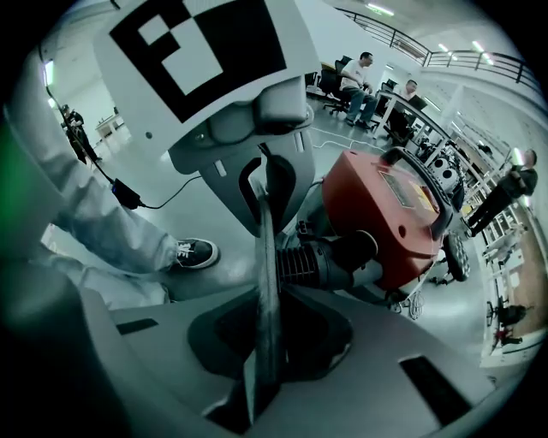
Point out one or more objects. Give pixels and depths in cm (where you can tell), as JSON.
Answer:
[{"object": "dark shoe", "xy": [195, 252], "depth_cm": 40.4}, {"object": "sheet", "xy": [266, 275]}, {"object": "red vacuum cleaner", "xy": [385, 214]}]

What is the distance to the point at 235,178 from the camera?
10.4 centimetres

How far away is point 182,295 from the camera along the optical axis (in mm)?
366

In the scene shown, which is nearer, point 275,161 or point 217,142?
point 217,142

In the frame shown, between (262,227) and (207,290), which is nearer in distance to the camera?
(262,227)

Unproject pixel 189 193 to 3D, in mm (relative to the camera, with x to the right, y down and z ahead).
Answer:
(-433, -120, 580)

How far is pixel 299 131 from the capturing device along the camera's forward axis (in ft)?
0.313

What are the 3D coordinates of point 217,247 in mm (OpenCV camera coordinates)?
(-221, 117, 468)

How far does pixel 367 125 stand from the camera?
161.7cm

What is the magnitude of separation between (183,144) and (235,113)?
0.158 ft

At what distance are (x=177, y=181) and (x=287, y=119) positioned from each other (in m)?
0.795

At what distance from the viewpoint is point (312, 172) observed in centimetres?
11.1

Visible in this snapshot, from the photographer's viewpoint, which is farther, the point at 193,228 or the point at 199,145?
the point at 193,228

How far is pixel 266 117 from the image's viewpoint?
0.212 ft

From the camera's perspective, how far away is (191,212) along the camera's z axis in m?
0.529

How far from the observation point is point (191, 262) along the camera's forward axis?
1.284 ft

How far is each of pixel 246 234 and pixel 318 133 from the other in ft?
3.866

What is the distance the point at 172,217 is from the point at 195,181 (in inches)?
9.01
